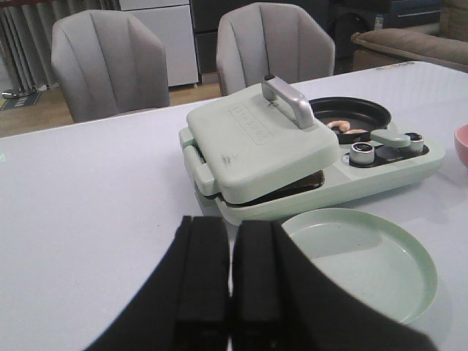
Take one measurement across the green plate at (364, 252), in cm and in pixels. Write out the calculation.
Physical size ≈ 17.1 cm
Opposite edges: (307, 212), (432, 301)
Size in the image = √((432 - 307)² + (301 - 212)²) = 153 px
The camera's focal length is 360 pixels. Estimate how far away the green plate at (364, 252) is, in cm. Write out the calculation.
Depth = focal length · physical size / size in the image = 360 · 17.1 / 153 = 40.2 cm
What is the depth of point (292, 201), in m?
0.465
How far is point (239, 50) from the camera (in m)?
1.411
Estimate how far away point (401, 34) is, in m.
1.719
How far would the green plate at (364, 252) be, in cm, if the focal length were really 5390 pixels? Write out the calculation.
Depth = focal length · physical size / size in the image = 5390 · 17.1 / 153 = 602.4 cm
